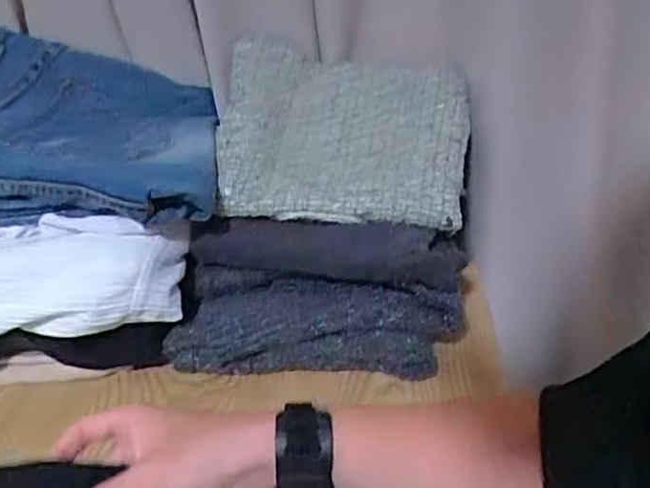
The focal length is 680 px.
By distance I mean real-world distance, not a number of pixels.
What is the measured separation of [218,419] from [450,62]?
410 millimetres

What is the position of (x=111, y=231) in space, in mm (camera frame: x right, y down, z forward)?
(-178, -11, 568)

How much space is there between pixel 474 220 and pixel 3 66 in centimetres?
48.1

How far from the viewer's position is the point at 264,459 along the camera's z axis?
429 mm

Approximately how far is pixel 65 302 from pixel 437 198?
12.56 inches

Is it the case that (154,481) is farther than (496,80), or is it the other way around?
(496,80)

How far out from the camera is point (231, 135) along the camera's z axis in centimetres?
63.7

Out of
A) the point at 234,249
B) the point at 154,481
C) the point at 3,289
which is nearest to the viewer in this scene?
the point at 154,481

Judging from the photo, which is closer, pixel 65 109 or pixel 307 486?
pixel 307 486

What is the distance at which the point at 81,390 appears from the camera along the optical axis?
611 millimetres

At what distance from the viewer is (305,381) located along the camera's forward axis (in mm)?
599

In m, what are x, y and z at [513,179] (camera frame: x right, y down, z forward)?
(0.197, -0.067, 0.704)

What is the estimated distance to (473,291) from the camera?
70.1 centimetres

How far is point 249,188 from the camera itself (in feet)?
1.988

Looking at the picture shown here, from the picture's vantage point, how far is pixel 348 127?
665mm

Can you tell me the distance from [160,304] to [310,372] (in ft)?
0.471

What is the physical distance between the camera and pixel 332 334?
58.2cm

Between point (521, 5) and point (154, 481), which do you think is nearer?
point (154, 481)

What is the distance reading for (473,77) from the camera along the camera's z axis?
25.00 inches

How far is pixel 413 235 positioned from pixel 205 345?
20.6 cm

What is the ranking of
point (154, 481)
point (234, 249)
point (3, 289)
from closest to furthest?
point (154, 481) → point (3, 289) → point (234, 249)

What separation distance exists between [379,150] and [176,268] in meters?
0.217

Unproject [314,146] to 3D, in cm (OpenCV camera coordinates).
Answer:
(-1.0, -9.2, 64.5)
